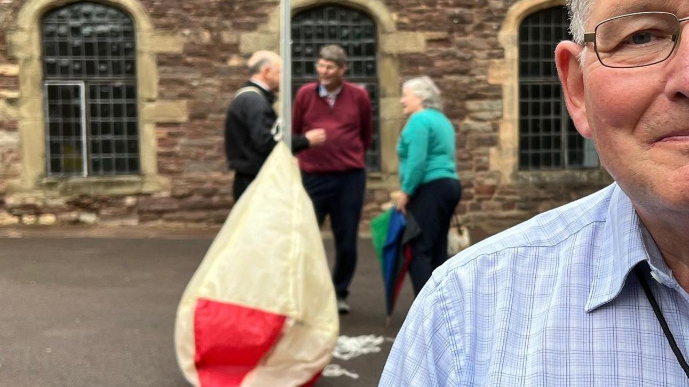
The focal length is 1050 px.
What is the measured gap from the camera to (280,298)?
5.03 m

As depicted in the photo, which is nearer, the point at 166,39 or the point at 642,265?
the point at 642,265

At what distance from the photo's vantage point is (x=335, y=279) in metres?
7.64

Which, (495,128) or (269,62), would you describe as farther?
(495,128)

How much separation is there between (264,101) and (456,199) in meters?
1.50

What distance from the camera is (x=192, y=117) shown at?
13.5 m

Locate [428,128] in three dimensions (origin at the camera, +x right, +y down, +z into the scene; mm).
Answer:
(550, -426, 6855)

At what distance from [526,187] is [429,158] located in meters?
6.90

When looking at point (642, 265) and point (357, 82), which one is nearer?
point (642, 265)

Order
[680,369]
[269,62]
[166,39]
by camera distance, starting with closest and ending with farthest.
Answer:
1. [680,369]
2. [269,62]
3. [166,39]

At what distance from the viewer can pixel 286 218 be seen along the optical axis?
5.20 metres

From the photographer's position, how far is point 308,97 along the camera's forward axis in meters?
7.65

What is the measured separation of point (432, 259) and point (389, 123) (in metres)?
6.61

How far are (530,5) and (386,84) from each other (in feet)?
7.00

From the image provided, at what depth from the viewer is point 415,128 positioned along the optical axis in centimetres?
685

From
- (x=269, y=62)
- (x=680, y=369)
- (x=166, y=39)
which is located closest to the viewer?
(x=680, y=369)

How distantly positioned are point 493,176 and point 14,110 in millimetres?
6021

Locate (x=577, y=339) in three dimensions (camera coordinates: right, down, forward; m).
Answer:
(0.31, 0.20, 1.40)

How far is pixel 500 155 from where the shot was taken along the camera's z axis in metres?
13.6

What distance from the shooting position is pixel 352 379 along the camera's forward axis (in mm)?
5776

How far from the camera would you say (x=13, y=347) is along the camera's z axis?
6953 mm

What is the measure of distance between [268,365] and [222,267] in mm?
556

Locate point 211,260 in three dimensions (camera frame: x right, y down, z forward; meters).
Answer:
(-0.62, 0.32, 5.07)
